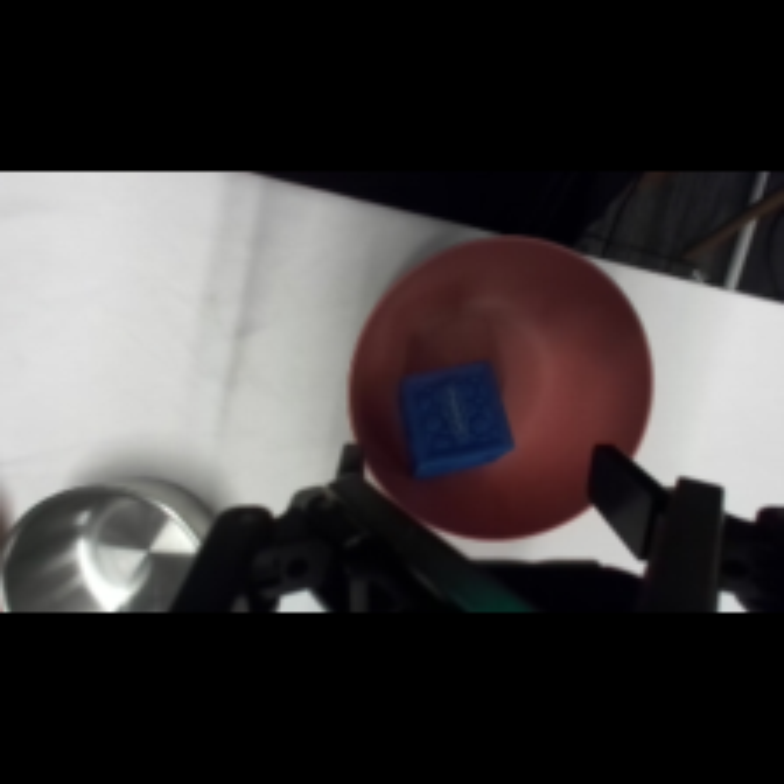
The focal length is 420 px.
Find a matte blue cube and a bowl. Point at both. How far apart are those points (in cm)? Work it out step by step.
Matte blue cube: at (456, 421), depth ≈ 26.3 cm
Bowl: at (568, 355), depth ≈ 28.7 cm
Gap across the image ≈ 9.1 cm
Depth gap = 28.7 - 26.3 = 2.4 cm
Straight-line distance = sqrt(gap across the image^2 + depth gap^2) = sqrt(9.1^2 + 2.4^2) = 9.4 cm
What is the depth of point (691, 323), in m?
0.302
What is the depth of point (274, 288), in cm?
28.8
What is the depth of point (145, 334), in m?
0.289
